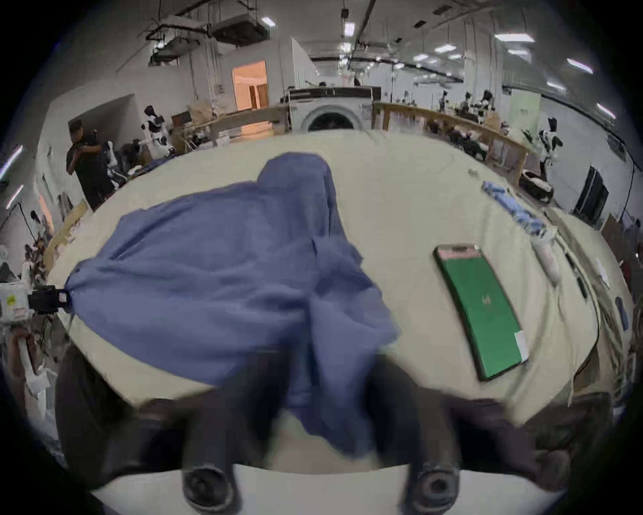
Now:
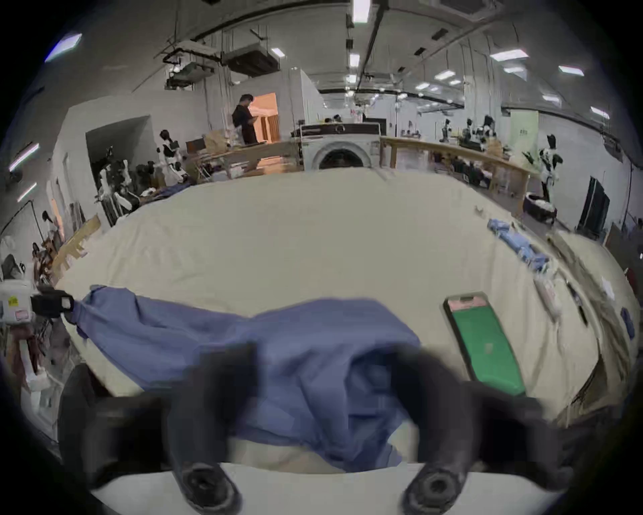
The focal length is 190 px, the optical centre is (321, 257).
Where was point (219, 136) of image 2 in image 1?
[204, 106]
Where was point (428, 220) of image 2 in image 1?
[419, 176]
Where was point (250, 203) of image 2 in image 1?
[234, 164]
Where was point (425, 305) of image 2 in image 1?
[413, 253]
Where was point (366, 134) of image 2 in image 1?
[358, 98]
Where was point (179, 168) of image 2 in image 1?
[165, 142]
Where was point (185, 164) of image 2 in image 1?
[171, 138]
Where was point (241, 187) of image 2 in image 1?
[227, 152]
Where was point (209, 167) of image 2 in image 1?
[196, 139]
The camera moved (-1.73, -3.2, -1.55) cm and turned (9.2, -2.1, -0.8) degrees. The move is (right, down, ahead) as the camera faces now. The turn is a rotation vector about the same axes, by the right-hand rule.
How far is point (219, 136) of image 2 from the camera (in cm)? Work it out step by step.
In image 1: (204, 106)
Lens distortion: too large to triangulate
Estimated depth ~ 132.9 cm
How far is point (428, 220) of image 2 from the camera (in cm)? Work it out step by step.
In image 1: (419, 176)
Lens distortion: too large to triangulate
Estimated depth ~ 41.7 cm
